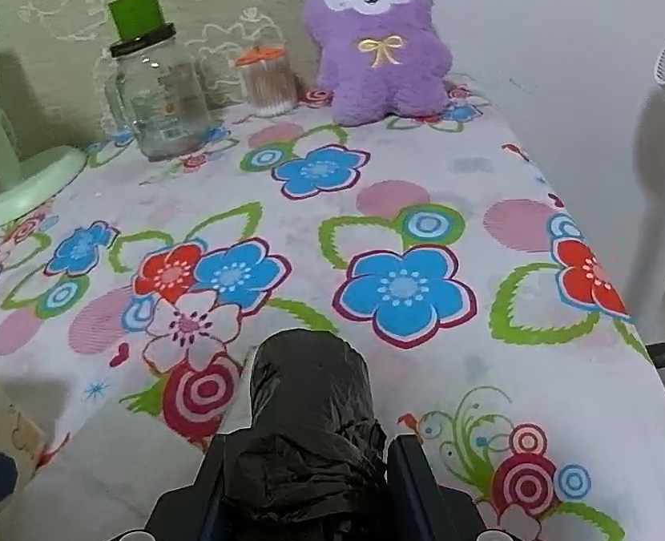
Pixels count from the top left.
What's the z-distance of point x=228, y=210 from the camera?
roughly 0.396 meters

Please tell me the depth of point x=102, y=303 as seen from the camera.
roughly 0.330 meters

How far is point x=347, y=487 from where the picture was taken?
roughly 0.094 meters

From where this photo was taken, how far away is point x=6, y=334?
roughly 0.327 meters

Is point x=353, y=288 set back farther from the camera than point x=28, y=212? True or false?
false

